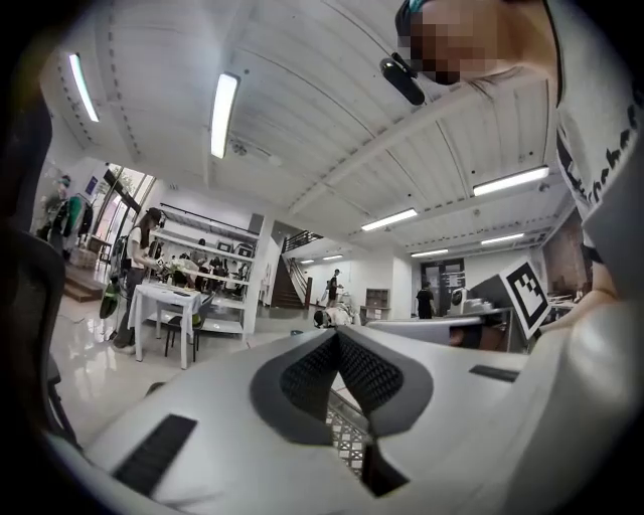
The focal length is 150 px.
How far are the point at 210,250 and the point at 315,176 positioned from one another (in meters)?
1.95

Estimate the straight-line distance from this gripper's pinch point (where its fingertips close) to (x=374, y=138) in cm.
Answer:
198.2

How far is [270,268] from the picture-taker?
175.55 inches

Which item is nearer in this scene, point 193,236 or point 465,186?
point 465,186

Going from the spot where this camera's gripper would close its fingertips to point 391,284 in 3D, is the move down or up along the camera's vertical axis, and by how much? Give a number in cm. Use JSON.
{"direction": "down", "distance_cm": 76.8}

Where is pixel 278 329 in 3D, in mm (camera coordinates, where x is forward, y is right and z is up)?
(2679, -1000, -1438)

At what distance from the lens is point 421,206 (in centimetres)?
253.0

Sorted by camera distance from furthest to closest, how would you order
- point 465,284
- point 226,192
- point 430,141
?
point 465,284
point 226,192
point 430,141

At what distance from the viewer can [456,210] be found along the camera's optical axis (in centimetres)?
218.7

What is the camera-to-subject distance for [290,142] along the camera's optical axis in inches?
62.83

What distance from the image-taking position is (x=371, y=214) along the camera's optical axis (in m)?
3.10

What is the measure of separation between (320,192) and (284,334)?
2.56m

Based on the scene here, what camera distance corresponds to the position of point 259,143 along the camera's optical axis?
5.252 ft

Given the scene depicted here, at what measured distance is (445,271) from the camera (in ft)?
14.90

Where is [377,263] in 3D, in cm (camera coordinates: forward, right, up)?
(450.7, 146.0, -23.6)

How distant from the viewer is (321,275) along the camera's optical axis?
17.139 ft

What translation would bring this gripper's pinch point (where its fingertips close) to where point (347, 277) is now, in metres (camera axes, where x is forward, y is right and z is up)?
(4.772, 0.569, -0.659)

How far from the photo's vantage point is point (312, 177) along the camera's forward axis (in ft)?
7.04

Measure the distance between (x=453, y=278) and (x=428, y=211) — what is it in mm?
3297

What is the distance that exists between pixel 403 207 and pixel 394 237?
1566 millimetres

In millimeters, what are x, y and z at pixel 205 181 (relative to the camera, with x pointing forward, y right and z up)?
(2036, -2146, 1278)

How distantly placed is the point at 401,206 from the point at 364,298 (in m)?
2.97

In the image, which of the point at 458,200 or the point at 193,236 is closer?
the point at 458,200

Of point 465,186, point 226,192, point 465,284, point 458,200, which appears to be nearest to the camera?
point 465,186

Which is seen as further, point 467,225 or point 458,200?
point 467,225

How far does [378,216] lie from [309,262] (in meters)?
3.21

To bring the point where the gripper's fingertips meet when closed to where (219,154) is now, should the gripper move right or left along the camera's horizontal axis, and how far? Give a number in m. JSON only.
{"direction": "left", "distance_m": 1.317}
